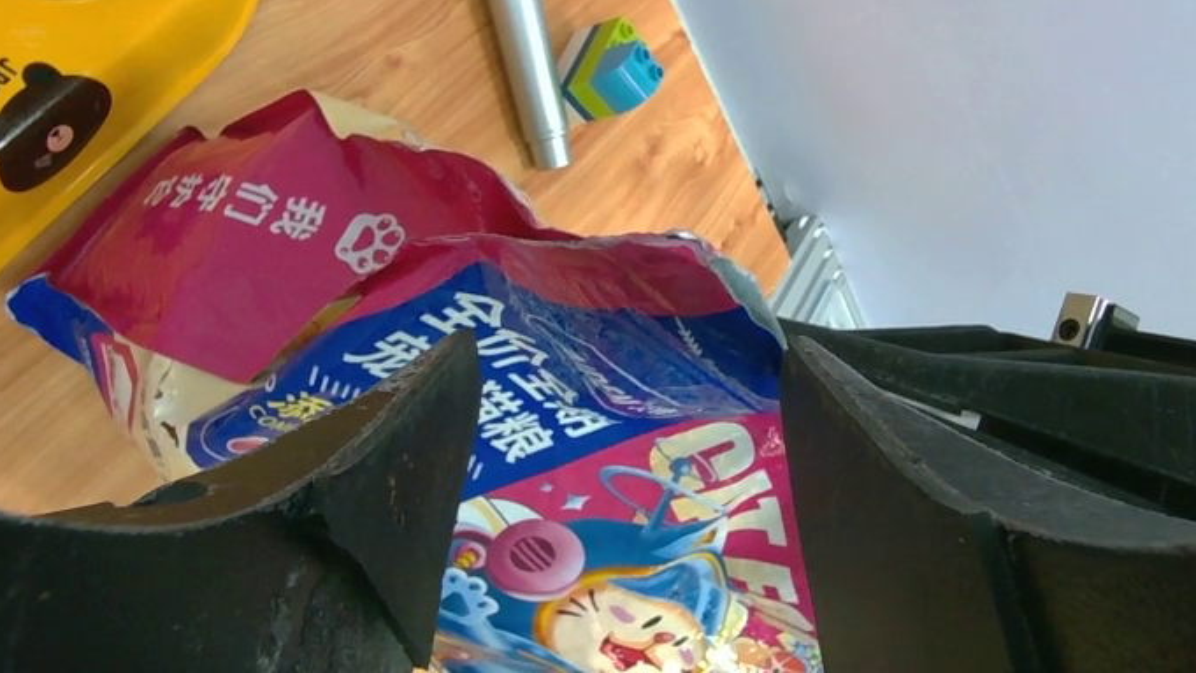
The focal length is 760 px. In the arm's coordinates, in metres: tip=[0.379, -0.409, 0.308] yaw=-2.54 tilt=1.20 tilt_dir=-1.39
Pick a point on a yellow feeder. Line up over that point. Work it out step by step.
Yellow feeder: pixel (44, 50)
Spot straight below the gripper: (171, 346)
Gap right in the picture ≈ -0.066 m
Gap up in the picture ≈ 0.109 m
Picture right, in the arm's axes = (cos(yaw), sin(yaw)) = (cos(-2.54), sin(-2.54)) = (-0.824, -0.566)
Picture up, in the arm's axes = (-sin(yaw), cos(yaw)) = (0.566, -0.824)
Move = gap right · picture right + gap up · picture up = -0.066 · (-0.824, -0.566) + 0.109 · (0.566, -0.824) = (0.116, -0.052) m
Target = tip + move = (0.379, -0.409) + (0.116, -0.052) = (0.495, -0.461) m
Length of the move = √(0.116² + (-0.052)²) = 0.127 m
Lined up before moving (within 0.02 m)? 0.127 ≥ 0.02, so no
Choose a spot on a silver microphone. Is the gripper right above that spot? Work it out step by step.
Silver microphone: pixel (520, 39)
Spot straight below the gripper: (171, 346)
Gap right in the picture ≈ 0.172 m
Gap up in the picture ≈ 0.195 m
Picture right, in the arm's axes = (cos(yaw), sin(yaw)) = (cos(-2.54), sin(-2.54)) = (-0.824, -0.566)
Picture up, in the arm's axes = (-sin(yaw), cos(yaw)) = (0.566, -0.824)
Move = gap right · picture right + gap up · picture up = 0.172 · (-0.824, -0.566) + 0.195 · (0.566, -0.824) = (-0.031, -0.258) m
Target = tip + move = (0.379, -0.409) + (-0.031, -0.258) = (0.348, -0.667) m
Length of the move = √((-0.031)² + (-0.258)²) = 0.260 m
Lined up (within 0.02 m)? 0.260 ≥ 0.02, so no
